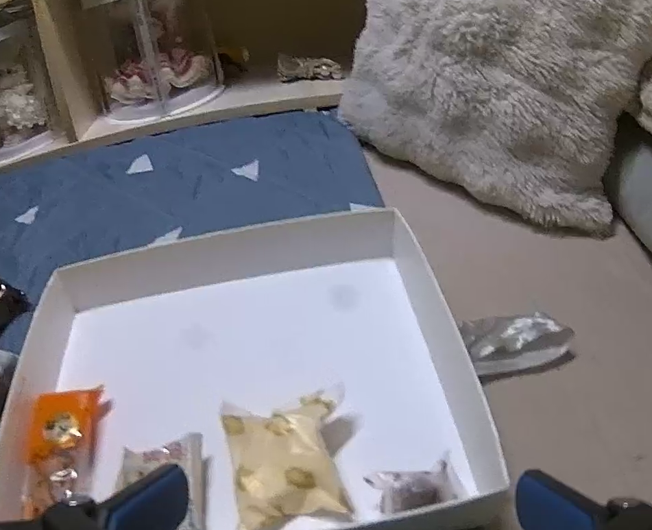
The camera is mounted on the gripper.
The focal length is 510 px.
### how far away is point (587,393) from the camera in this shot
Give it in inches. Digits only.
14.1

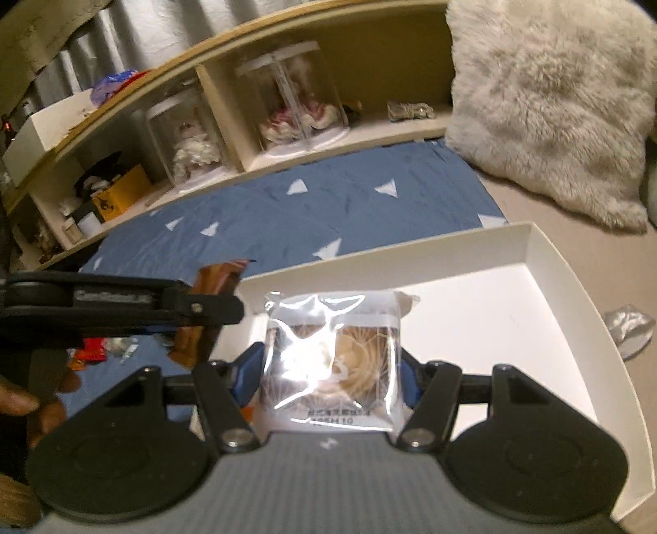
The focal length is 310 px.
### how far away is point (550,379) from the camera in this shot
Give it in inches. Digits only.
7.5

